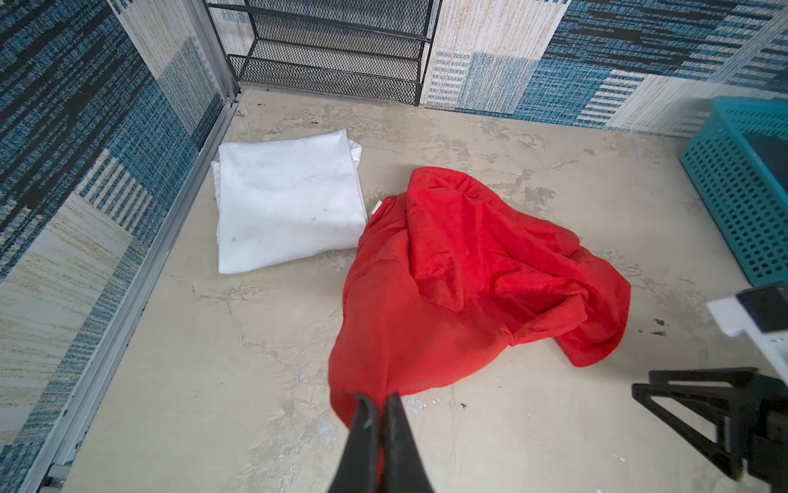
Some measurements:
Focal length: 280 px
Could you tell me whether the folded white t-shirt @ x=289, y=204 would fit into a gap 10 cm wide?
no

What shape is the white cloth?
It is folded into a roughly square shape.

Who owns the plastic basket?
Can't tell from the photo.

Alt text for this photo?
A dark gripper holds a crumpled red cloth near a folded white cloth on a pale surface.

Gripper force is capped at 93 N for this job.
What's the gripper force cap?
93 N

